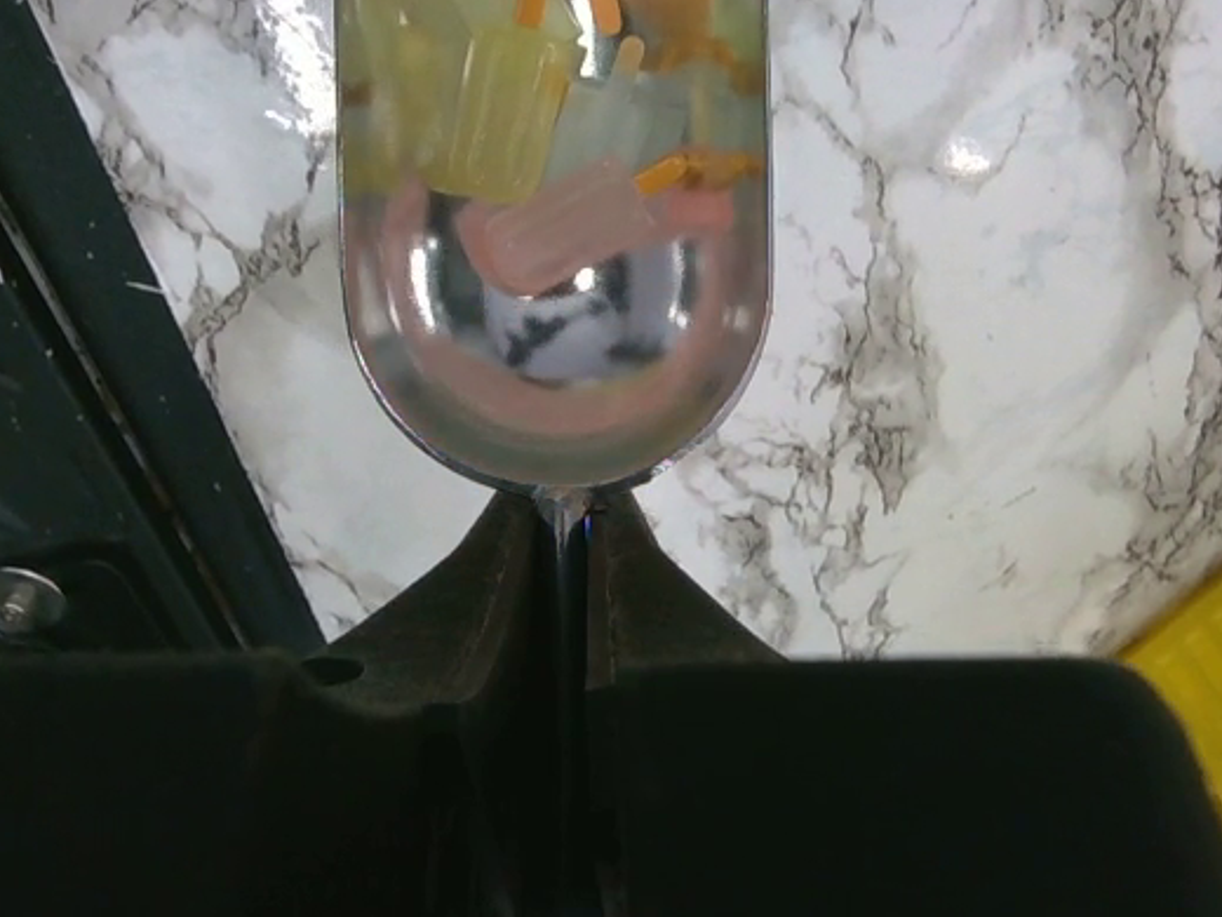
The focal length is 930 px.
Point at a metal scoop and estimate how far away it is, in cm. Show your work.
Position in the image: (551, 38)
Edge pixels: (342, 170), (767, 161)
Span in pixels = sqrt((767 - 342)**2 + (170 - 161)**2) = 425 px
Physical span ~ 5.8 cm
Distance = focal length * physical span / span in pixels = 930 * 5.8 / 425 = 12.7 cm
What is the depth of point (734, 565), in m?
0.334
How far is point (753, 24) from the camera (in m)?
0.129
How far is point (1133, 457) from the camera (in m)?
0.326
